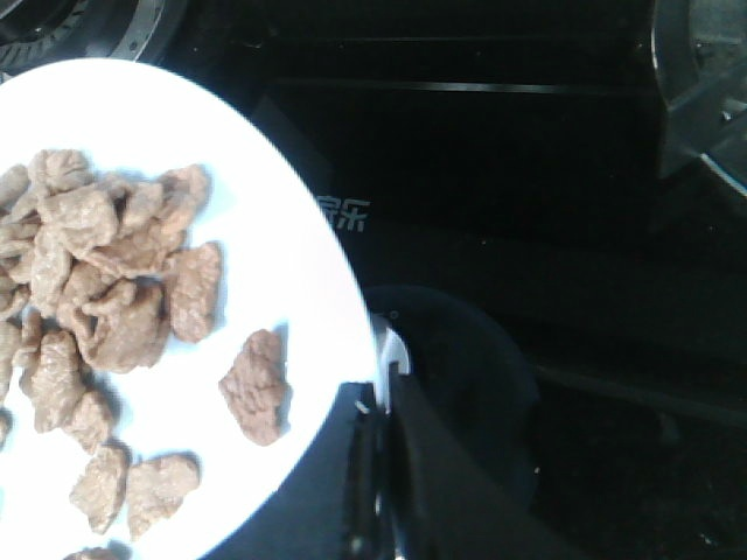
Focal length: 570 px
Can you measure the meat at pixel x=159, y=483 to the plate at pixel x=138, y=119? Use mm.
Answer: 89 millimeters
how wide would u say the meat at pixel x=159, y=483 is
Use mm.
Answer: 15 millimeters
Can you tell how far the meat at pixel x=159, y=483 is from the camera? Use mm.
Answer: 144 millimeters
